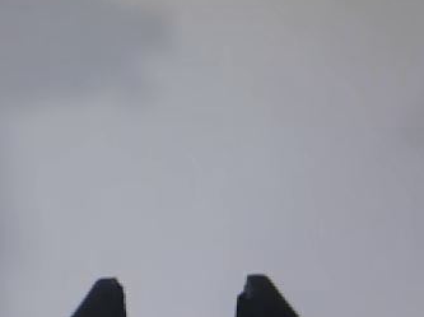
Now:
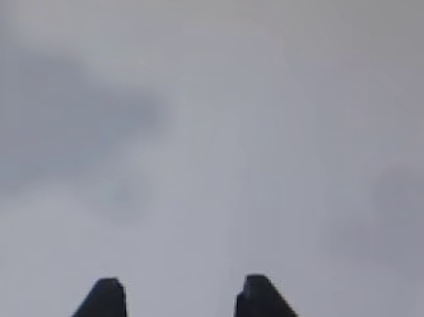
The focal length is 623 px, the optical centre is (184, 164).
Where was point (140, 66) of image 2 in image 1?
[173, 90]
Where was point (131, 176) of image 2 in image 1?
[172, 193]
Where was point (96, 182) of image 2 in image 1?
[140, 201]
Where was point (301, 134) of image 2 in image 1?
[328, 138]
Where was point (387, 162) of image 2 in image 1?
[413, 156]
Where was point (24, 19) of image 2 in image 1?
[63, 57]
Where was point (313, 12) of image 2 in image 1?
[335, 17]
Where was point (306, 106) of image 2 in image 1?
[331, 110]
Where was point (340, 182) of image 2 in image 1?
[368, 180]
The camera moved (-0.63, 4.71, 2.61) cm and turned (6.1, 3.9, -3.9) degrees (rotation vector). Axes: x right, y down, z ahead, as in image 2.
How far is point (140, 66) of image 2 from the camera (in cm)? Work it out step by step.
In image 1: (173, 90)
Lens distortion: small
With the camera's turn undone = (173, 90) rotated by (-6.1, -3.9, 3.9) degrees = (133, 154)
Shift in y = 154 − 66 = 88 px
Pixels from centre = 154 − 164 = -10 px
Depth = (focal length × move down − pixels from centre × move ahead) / shift = (623 × 4.71 − (-10) × 2.61) / 88 = (2934.33 − (-26.1)) / 88 = 2960.43 / 88 = 33.6 cm
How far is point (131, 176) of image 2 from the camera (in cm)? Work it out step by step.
In image 1: (172, 193)
Lens distortion: small
With the camera's turn undone = (172, 193) rotated by (-6.1, -3.9, 3.9) degrees = (125, 258)
Shift in y = 258 − 176 = 82 px
Pixels from centre = 258 − 164 = 94 px
Depth = (focal length × move down − pixels from centre × move ahead) / shift = (623 × 4.71 − 94 × 2.61) / 82 = (2934.33 − 245.34) / 82 = 2688.99 / 82 = 32.8 cm
